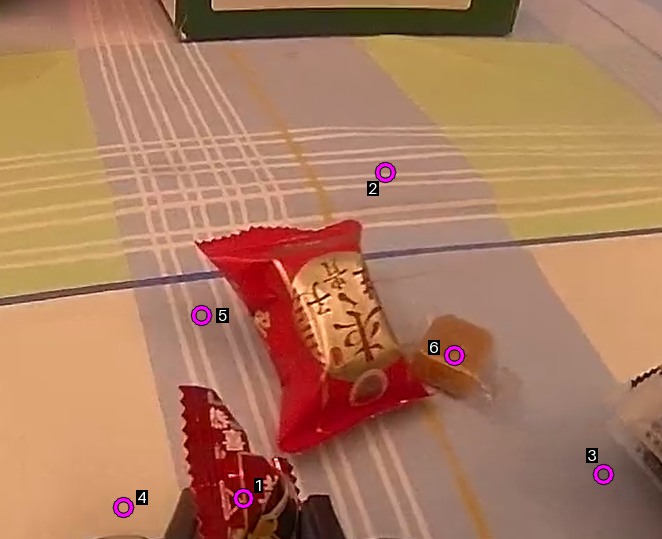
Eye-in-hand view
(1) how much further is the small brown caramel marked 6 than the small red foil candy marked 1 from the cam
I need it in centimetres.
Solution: approx. 10.0 centimeters
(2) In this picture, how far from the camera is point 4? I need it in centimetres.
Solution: approx. 18.6 centimeters
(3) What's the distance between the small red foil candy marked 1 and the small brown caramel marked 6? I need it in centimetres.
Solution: approx. 11.4 centimeters
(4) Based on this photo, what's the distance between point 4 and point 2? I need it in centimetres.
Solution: approx. 18.1 centimeters
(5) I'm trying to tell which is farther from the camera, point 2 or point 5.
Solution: point 2
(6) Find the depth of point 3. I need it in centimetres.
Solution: approx. 21.8 centimeters
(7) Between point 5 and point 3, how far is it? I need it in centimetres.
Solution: approx. 13.5 centimeters
